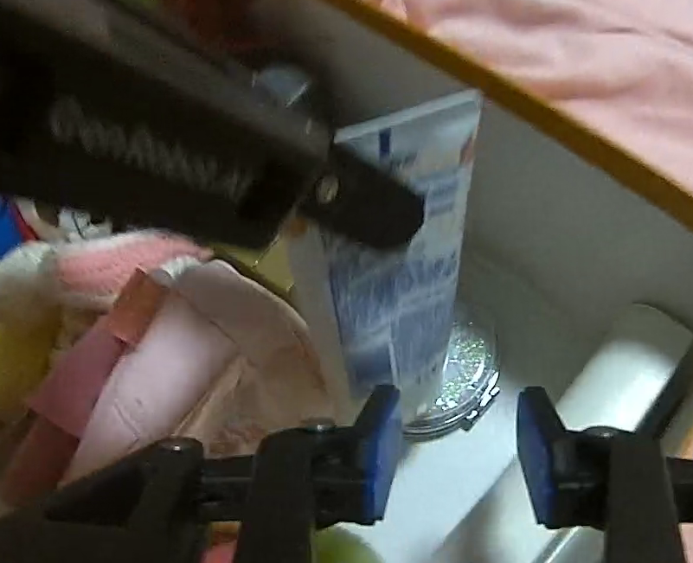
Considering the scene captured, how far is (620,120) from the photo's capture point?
339 millimetres

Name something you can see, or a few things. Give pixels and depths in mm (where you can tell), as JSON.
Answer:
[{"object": "orange-rimmed box", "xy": [609, 176], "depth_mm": 179}, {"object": "tube", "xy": [408, 263]}, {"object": "white cylinder", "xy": [631, 364], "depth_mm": 200}, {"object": "glittery round case", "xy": [467, 380], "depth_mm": 254}]

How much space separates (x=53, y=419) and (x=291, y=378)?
0.09 meters

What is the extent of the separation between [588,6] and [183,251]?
29.7 centimetres

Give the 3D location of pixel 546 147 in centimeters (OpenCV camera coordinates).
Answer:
(6.2, -4.2, 19.3)

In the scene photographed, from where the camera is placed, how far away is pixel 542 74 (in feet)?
1.14

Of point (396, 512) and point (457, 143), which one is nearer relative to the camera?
point (457, 143)

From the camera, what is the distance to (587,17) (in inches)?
14.36

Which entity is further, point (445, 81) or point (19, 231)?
point (19, 231)

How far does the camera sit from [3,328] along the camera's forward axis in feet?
0.74

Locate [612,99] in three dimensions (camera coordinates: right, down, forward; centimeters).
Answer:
(15.2, -10.5, 34.1)

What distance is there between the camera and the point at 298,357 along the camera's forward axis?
209 mm

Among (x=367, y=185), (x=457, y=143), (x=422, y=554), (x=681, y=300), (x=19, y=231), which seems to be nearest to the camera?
(x=367, y=185)

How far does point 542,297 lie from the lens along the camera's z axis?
0.26 m

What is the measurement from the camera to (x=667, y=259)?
0.600 ft

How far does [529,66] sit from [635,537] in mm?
340

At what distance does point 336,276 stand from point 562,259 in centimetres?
10.9

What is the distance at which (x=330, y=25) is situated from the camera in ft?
0.78
